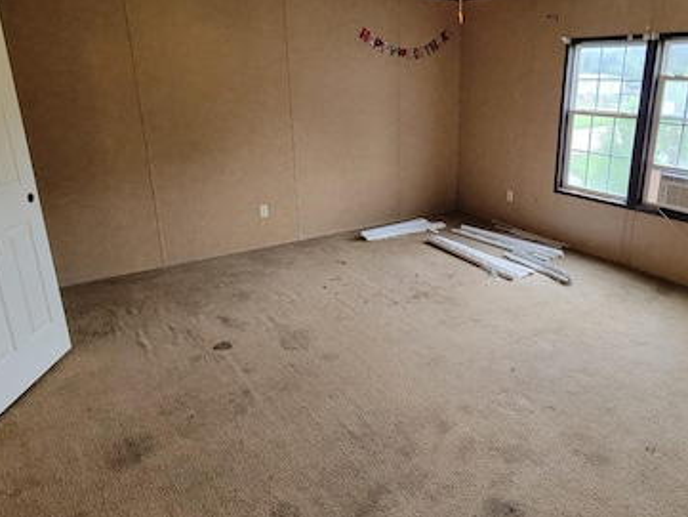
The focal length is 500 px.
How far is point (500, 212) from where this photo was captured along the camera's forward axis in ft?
17.9

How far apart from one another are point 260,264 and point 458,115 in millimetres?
2906

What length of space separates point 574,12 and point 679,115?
1.36 metres

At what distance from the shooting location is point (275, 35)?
14.9 feet

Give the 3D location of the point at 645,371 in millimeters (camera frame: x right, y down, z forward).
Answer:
(1772, 663, 2654)

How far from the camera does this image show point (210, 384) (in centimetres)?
298

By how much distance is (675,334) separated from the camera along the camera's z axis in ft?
9.76

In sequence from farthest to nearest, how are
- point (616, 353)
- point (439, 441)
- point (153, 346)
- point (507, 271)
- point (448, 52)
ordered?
point (448, 52) > point (507, 271) > point (153, 346) > point (616, 353) > point (439, 441)

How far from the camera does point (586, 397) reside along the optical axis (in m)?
2.51

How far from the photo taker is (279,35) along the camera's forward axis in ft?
15.0

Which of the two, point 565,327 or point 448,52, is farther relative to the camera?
point 448,52

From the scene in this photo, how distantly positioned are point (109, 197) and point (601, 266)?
13.6 ft

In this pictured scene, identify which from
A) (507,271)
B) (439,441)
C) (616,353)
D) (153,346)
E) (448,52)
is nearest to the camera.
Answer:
(439,441)

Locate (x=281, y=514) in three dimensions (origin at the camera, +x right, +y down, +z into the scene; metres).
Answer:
(-0.21, 0.98, 2.09)

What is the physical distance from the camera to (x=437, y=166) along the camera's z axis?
5.82 m

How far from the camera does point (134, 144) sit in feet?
14.2

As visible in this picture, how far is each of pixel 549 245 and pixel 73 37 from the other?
426cm

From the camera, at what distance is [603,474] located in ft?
6.64

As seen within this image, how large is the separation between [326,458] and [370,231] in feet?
10.6

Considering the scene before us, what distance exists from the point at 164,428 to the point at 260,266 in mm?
2117

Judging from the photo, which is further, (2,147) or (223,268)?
(223,268)

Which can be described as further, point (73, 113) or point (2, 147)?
point (73, 113)

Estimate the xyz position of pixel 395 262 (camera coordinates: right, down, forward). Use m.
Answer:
(0.51, 0.02, 4.53)
